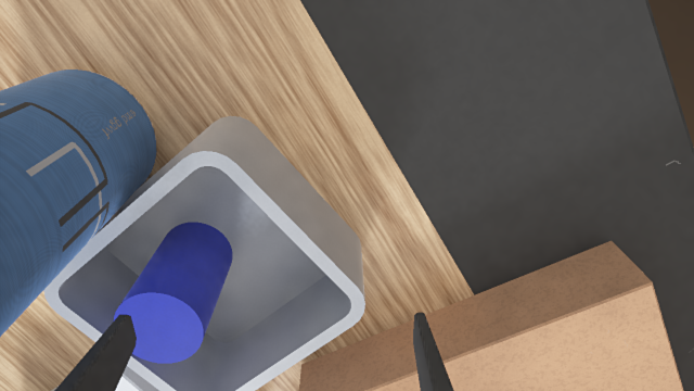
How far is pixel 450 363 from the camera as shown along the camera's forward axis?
20.6 cm

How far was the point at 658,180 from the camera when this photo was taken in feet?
0.685

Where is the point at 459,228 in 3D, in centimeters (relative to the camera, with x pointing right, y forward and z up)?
(4.9, 21.8, -1.5)

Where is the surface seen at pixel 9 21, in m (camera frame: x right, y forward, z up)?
(-0.123, 0.180, 0.063)

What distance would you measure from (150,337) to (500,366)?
13.9 cm

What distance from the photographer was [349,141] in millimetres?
200

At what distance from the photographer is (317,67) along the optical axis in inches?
7.40

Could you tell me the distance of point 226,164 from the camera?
0.524 ft

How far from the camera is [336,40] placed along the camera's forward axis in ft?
0.604

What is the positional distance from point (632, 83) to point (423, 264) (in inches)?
4.40

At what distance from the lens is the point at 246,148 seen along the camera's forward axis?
0.574 ft

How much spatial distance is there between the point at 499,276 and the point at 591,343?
46mm

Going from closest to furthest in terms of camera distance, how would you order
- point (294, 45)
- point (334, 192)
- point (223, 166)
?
point (223, 166), point (294, 45), point (334, 192)

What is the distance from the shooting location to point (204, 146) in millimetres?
163

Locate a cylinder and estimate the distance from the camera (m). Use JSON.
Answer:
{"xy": [178, 292], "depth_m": 0.169}

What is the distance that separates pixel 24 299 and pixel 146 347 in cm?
6.5

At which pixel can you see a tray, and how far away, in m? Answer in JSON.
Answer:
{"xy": [264, 272], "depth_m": 0.222}

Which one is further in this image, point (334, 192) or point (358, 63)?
point (334, 192)

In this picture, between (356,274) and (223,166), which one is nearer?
(223,166)
